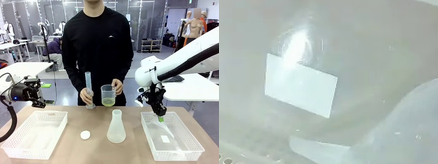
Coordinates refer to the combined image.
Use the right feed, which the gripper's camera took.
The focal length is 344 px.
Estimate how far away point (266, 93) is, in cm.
24.9
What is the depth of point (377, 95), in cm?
21.8
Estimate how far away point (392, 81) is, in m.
0.208
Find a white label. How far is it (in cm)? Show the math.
Pixel: (302, 83)
Opposite edges: (266, 74), (333, 98)
Span in pixels = √((333 - 266)² + (98 - 74)²) = 71 px
Real span ≈ 5.1 cm
Distance from the camera = focal length · real span / span in pixels = 344 · 5.1 / 71 = 24.7 cm
